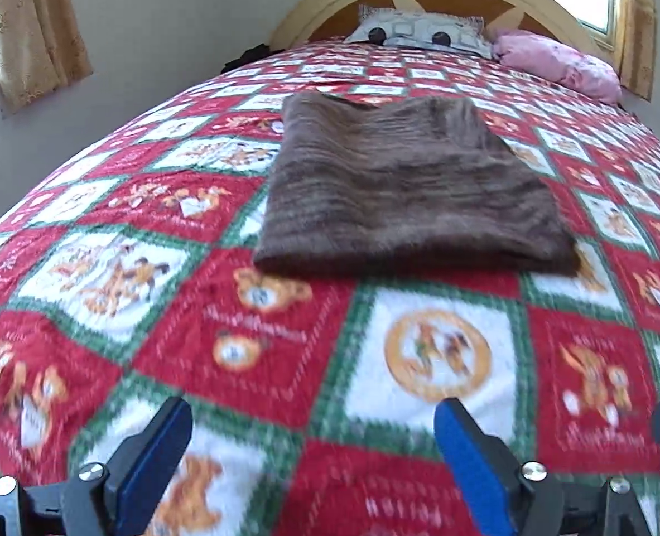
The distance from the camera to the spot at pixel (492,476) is 6.3 cm.
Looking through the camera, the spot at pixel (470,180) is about 21.2 cm away.
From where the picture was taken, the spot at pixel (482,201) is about 20.5 cm away.
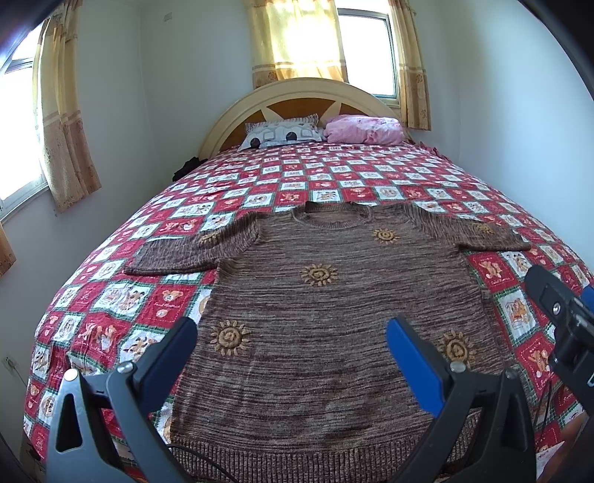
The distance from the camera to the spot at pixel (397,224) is 41.4 cm.
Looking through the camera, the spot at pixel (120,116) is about 118.7 cm away.
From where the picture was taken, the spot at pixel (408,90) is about 132.2 cm away.
